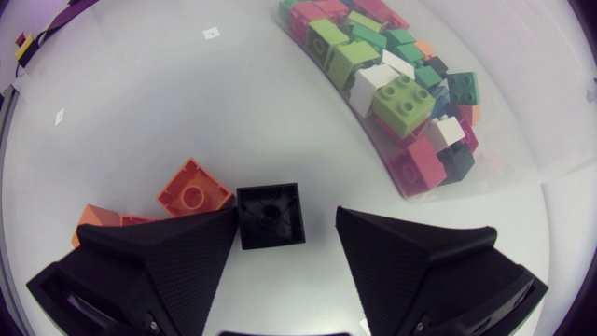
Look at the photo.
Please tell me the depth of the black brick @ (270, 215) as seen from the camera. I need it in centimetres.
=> Around 10.7 centimetres.
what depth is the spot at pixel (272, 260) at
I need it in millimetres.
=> Close to 115 millimetres.
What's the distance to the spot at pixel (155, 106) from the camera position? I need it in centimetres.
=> I'd say 14.0 centimetres.
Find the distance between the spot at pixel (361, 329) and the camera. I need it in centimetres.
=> I'd say 10.2 centimetres.
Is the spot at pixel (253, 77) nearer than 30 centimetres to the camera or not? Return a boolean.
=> True
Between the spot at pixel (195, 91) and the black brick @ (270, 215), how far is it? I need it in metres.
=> It comes to 0.112 metres.
